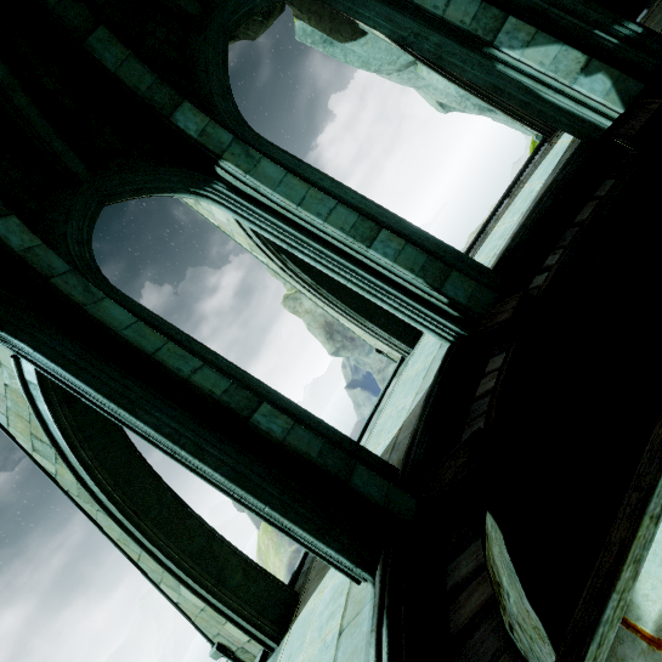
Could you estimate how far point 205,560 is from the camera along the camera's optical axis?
18.5 feet

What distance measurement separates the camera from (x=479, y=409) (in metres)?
5.28

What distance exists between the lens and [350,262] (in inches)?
238

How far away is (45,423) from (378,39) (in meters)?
9.55

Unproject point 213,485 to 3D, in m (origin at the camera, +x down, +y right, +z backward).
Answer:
(1.66, -1.28, -4.16)

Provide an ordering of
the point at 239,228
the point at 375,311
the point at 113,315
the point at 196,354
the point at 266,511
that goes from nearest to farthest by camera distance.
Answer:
the point at 266,511
the point at 113,315
the point at 196,354
the point at 239,228
the point at 375,311

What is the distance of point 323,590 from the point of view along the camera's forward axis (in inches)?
200

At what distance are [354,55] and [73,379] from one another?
9447 mm

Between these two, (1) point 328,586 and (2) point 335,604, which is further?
(1) point 328,586

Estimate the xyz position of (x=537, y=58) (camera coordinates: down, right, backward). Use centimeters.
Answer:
(-359, 271, -521)

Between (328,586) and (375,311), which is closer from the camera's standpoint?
(328,586)

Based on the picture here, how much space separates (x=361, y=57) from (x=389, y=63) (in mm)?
908

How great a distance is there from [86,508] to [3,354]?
2699mm

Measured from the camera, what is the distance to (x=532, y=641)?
2.42m

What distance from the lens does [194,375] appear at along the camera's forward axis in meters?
4.08

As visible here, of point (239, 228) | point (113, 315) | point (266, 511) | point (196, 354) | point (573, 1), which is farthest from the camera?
point (239, 228)

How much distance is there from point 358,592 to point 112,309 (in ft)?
13.0

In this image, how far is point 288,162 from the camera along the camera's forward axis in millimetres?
6160

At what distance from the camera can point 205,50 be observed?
19.6 feet

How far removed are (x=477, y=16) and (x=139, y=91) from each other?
4.73 metres

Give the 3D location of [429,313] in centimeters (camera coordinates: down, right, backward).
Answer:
(-26, 149, -602)

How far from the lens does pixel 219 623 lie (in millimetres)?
6005
